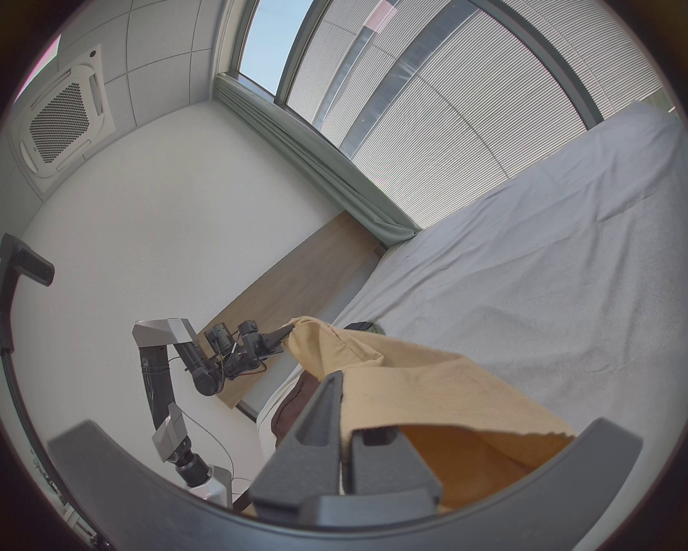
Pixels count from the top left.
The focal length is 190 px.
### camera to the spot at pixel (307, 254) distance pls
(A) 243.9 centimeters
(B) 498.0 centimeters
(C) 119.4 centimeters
C

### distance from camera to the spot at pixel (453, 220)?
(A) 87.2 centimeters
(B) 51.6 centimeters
A

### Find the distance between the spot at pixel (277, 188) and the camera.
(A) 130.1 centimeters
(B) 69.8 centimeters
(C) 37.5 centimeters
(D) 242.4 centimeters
A

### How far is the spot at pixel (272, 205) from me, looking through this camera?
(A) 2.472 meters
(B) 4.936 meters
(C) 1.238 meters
C

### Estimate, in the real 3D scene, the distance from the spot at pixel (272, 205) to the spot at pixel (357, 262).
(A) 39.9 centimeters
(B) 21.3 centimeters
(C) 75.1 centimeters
C

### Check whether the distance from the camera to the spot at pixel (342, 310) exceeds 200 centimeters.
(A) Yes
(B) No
B

